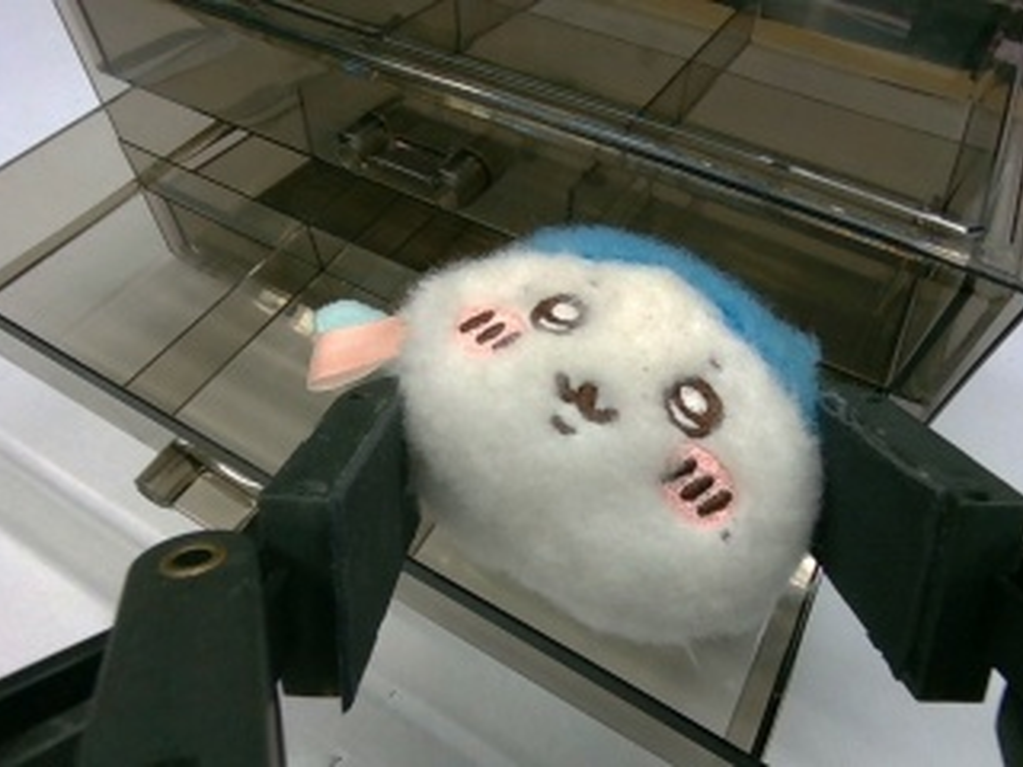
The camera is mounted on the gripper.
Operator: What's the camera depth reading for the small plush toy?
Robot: About 7.6 centimeters
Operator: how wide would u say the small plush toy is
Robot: About 5.5 centimeters
